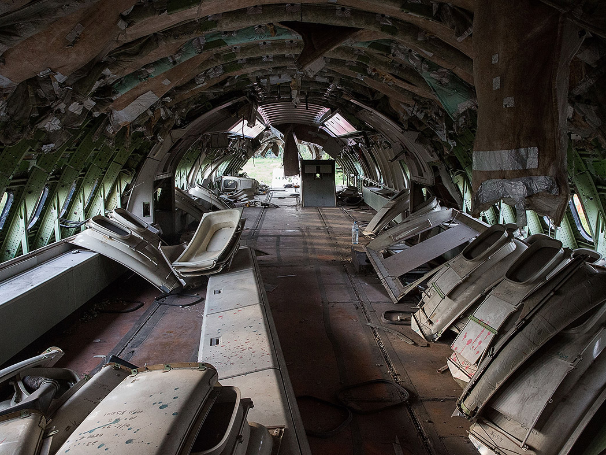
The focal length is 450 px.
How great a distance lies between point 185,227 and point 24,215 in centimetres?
912

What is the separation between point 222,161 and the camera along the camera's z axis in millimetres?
25074

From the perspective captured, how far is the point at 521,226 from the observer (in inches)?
294

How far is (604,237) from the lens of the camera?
6478 mm

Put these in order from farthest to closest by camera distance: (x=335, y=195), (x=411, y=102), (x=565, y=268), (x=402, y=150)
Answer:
1. (x=335, y=195)
2. (x=402, y=150)
3. (x=411, y=102)
4. (x=565, y=268)

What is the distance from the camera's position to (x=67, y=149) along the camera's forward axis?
26.1 ft

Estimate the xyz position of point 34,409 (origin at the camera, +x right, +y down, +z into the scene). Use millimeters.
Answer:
(-1536, 1043, 2585)

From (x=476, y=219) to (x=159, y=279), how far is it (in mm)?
6401

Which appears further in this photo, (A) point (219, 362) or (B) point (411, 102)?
(B) point (411, 102)

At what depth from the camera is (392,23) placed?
19.6 ft

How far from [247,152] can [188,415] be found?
2329 centimetres

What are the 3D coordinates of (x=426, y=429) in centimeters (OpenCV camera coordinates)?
(124, 203, 451)

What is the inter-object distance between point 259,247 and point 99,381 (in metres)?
9.68

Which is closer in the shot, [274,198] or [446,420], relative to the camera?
[446,420]

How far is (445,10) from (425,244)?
16.7 ft

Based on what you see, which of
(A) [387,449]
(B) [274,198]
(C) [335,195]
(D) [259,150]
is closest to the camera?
(A) [387,449]

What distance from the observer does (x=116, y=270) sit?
8.91 metres

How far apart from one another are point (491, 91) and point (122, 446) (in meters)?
3.96

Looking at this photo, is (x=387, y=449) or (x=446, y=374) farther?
(x=446, y=374)

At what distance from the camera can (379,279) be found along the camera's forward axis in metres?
9.38

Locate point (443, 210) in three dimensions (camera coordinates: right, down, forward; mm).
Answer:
(3539, -437, 11308)

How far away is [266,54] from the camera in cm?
849

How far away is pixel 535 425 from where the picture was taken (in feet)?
12.5
